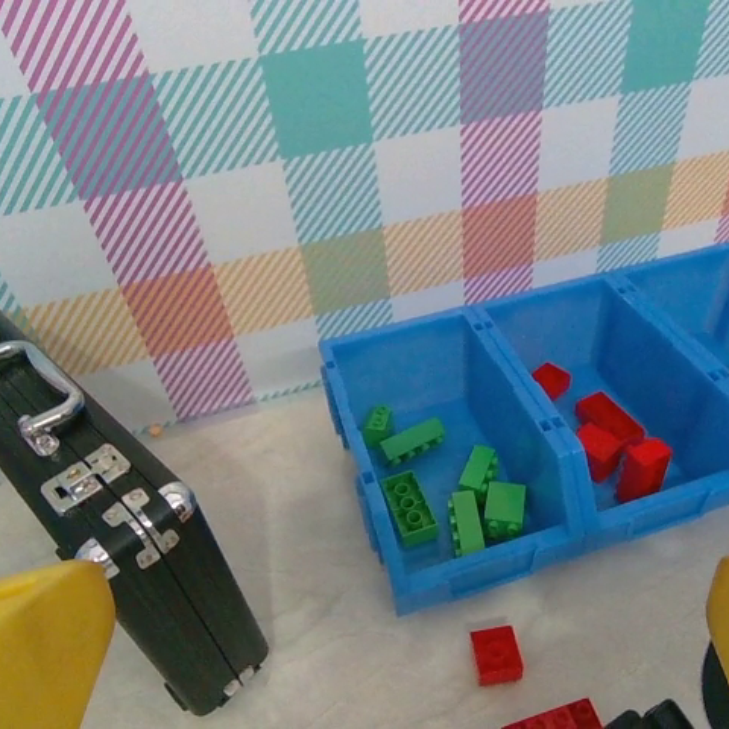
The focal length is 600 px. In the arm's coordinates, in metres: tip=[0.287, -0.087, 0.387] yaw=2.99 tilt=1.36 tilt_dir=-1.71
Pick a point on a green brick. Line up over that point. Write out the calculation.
Green brick: at (409, 509)
Going straight down, the gripper lands: below the image
Gap right in the image ≈ -0.016 m
Gap up in the image ≈ 0.279 m
Image right, in the arm's axes = (cos(yaw), sin(yaw)) = (cos(2.99), sin(2.99)) = (-0.989, 0.151)
Image up, in the arm's axes = (-sin(yaw), cos(yaw)) = (-0.151, -0.989)
Move = gap right × image right + gap up × image up = -0.016 × (-0.989, 0.151) + 0.279 × (-0.151, -0.989) = (-0.026, -0.278) m
Target = tip + move = (0.287, -0.087) + (-0.026, -0.278) = (0.261, -0.365) m
Length of the move = √((-0.026)² + (-0.278)²) = 0.279 m
Lined up before moving (within 0.02 m)? 0.279 ≥ 0.02, so no
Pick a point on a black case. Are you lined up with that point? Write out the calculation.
Black case: at (110, 501)
Going straight down, the gripper lands: below the image
Gap right in the image ≈ -0.162 m
Gap up in the image ≈ 0.147 m
Image right, in the arm's axes = (cos(yaw), sin(yaw)) = (cos(2.99), sin(2.99)) = (-0.989, 0.151)
Image up, in the arm's axes = (-sin(yaw), cos(yaw)) = (-0.151, -0.989)
Move = gap right × image right + gap up × image up = -0.162 × (-0.989, 0.151) + 0.147 × (-0.151, -0.989) = (0.138, -0.170) m
Target = tip + move = (0.287, -0.087) + (0.138, -0.170) = (0.425, -0.257) m
Length of the move = √(0.138² + (-0.170)²) = 0.219 m
Lined up (within 0.02 m)? 0.219 ≥ 0.02, so no
